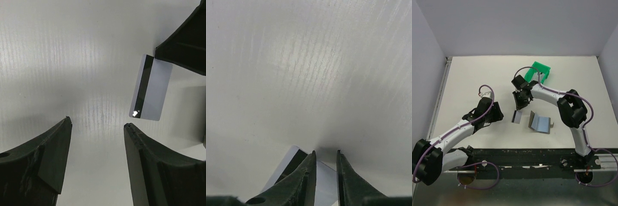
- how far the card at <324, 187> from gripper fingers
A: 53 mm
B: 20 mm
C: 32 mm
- C
